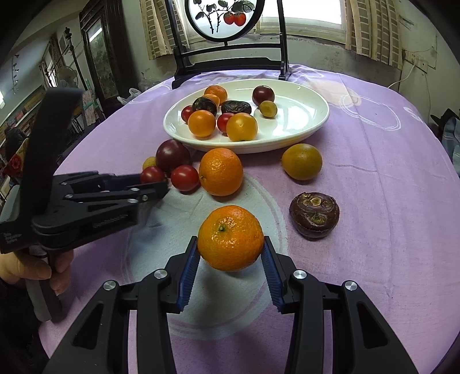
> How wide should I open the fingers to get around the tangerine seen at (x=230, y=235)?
4.1 centimeters
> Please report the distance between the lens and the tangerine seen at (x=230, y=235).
9.9 centimeters
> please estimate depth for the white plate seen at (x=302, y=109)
24.8 centimeters
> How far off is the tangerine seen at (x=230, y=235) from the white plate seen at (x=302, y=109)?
25.0 centimeters
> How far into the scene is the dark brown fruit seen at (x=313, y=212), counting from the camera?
12.3 centimeters
